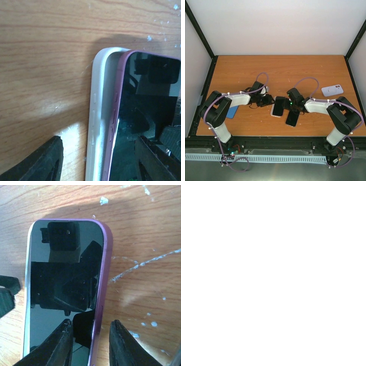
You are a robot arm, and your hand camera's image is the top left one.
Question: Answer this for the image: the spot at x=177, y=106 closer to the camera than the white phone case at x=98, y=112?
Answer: No

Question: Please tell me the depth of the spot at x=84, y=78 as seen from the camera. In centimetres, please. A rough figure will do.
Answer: 10 centimetres

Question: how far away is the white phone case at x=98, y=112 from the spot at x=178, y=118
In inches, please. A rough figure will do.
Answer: 4 inches

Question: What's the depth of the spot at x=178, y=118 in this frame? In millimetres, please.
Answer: 147 millimetres

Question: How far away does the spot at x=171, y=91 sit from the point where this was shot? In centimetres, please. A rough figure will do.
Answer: 13 centimetres

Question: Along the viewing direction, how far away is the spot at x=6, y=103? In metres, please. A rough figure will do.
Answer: 0.08 metres

